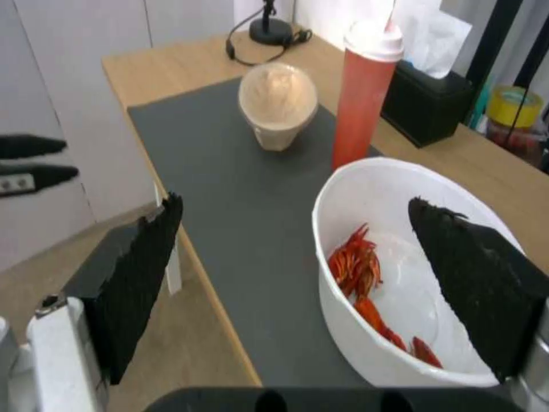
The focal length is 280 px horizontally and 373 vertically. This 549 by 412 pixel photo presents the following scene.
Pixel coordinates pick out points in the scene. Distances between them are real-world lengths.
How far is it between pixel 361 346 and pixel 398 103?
0.484 metres

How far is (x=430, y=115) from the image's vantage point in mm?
560

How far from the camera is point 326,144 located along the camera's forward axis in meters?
0.548

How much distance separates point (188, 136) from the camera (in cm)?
52.8

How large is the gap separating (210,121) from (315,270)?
320mm

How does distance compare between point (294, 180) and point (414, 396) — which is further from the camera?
point (294, 180)

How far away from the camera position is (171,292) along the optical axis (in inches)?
45.42

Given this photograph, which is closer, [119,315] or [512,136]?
[119,315]

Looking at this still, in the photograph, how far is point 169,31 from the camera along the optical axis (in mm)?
1193

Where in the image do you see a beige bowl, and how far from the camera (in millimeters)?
(278, 105), 609 millimeters

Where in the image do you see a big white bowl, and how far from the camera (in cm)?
[400,285], 37.9 cm

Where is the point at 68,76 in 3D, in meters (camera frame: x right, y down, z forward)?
(-0.791, -0.368, 1.057)

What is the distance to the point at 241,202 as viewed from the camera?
1.460 ft

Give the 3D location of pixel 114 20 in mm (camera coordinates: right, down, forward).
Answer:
(-619, -535, 1067)

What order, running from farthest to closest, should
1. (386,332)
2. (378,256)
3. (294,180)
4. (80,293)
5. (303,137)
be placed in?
(303,137) > (294,180) > (378,256) > (386,332) > (80,293)

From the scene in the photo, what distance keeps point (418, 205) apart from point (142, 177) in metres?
1.497

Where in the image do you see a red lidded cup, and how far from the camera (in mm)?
[360, 96], 411 mm

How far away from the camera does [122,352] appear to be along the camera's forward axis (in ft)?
0.256

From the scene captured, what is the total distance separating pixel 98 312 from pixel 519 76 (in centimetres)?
147.3

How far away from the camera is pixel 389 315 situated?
0.352m
